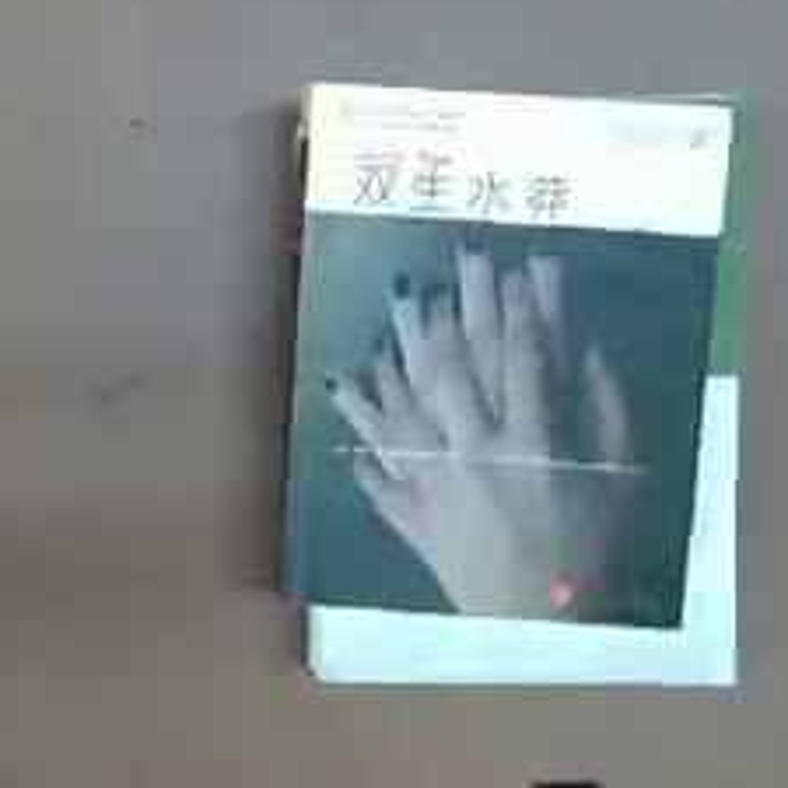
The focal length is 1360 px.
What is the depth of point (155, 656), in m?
0.607
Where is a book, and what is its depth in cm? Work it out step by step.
Position in the image: (520, 260)
Edges: (507, 681), (521, 96)
Apparent size = sqrt((521 - 507)^2 + (681 - 96)^2) = 585 px
Real size: about 24.2 cm
Depth = focal length * real size / apparent size = 1360 * 24.2 / 585 = 56.3 cm
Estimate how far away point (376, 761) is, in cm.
60.9
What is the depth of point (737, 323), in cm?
55.7
